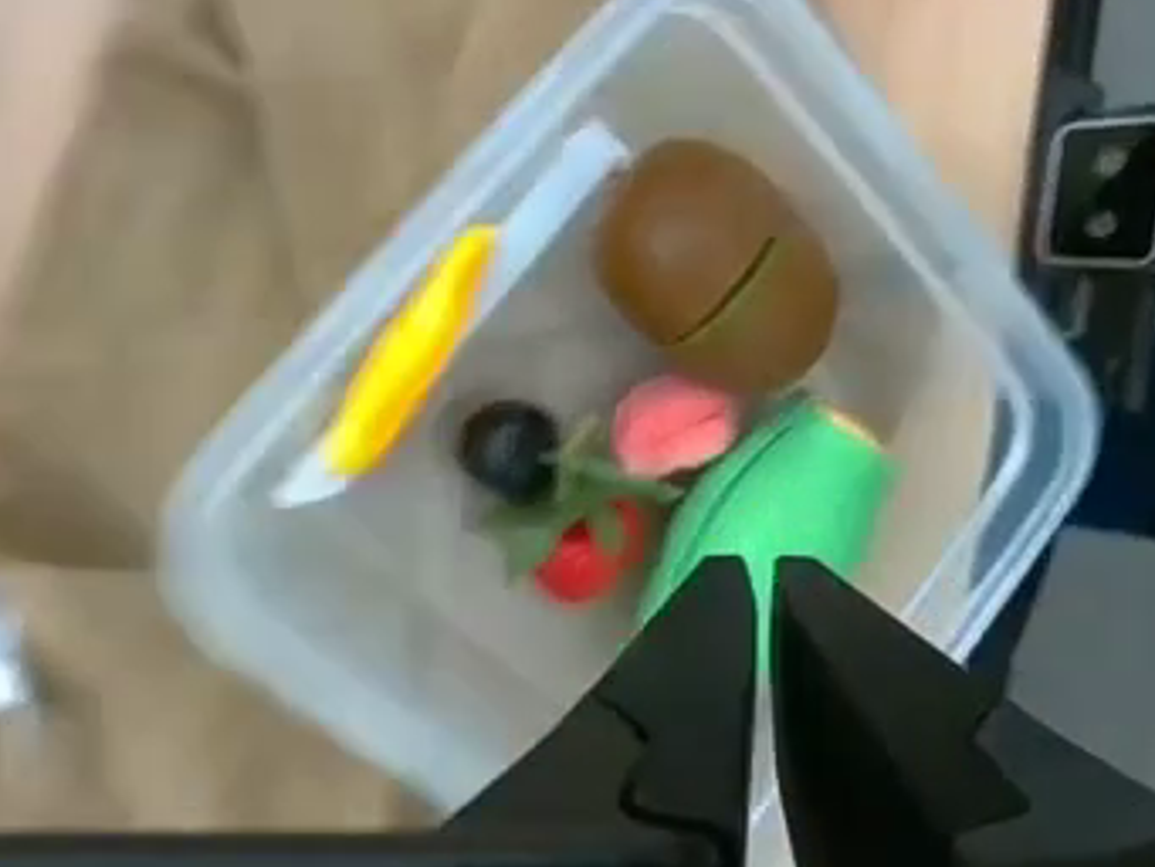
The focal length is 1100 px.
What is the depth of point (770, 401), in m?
0.298
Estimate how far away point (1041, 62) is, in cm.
35.4
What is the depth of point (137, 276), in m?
0.245
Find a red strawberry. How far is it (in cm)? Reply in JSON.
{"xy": [597, 550], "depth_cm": 26.6}
